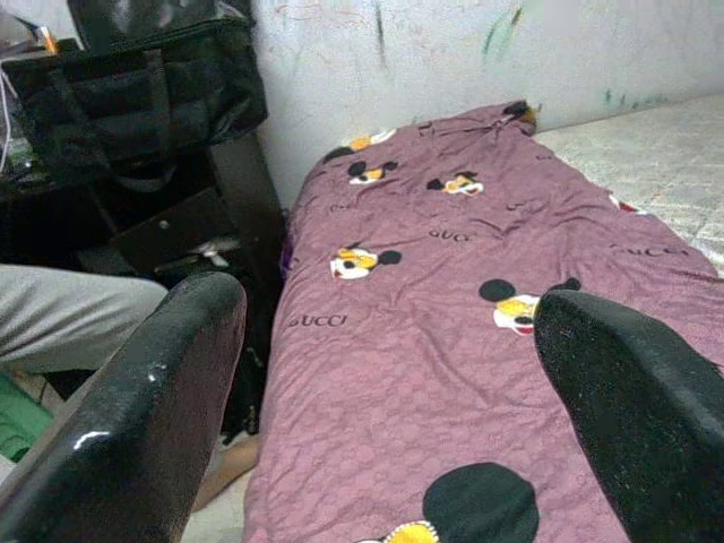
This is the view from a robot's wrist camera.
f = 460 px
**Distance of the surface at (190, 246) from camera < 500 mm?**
no

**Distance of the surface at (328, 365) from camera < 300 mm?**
no

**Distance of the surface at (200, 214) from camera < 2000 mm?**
yes

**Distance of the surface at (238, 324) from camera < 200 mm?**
yes

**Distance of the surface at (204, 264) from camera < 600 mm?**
no

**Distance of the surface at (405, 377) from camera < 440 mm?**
no

